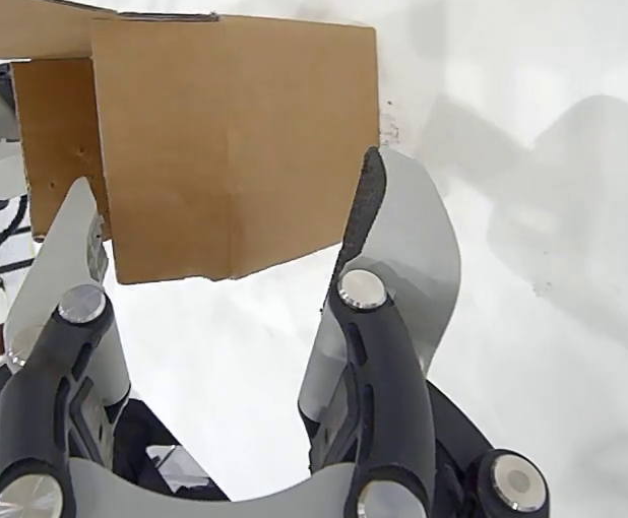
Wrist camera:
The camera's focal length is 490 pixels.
The carton at pixel [229, 145] sits 5 inches from the camera.
The point at [555, 183] appears at a camera distance of 6 inches.
The point at [215, 410] lies at roughly 15 inches from the camera.
Comparing the point at [137, 166] and the point at [558, 232], the smaller distance from the camera belongs to the point at [137, 166].
